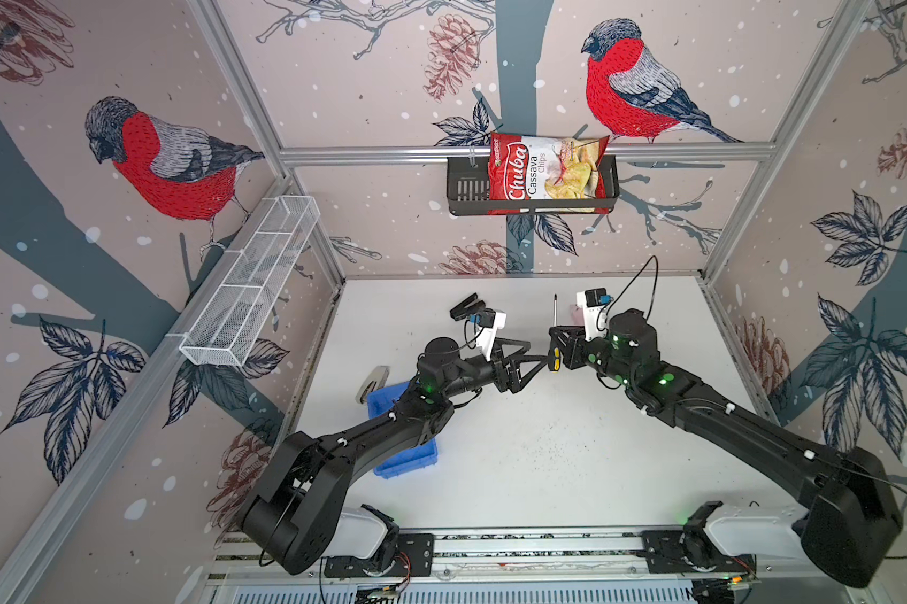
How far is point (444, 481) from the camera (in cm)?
86.2
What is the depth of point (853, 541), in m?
0.40
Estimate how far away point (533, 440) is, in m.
0.90
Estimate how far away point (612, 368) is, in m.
0.65
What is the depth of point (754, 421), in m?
0.50
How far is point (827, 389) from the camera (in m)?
0.82
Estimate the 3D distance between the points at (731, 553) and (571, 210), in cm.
71.9
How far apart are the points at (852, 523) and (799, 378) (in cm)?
59.8
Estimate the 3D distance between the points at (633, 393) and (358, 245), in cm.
92.9
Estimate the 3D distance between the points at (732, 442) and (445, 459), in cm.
58.5
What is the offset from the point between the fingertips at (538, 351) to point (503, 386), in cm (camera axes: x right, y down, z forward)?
-6.7, 5.4, -6.3
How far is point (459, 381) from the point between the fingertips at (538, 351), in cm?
16.5
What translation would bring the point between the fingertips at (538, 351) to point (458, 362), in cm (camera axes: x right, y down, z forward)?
-13.9, 0.3, -12.4
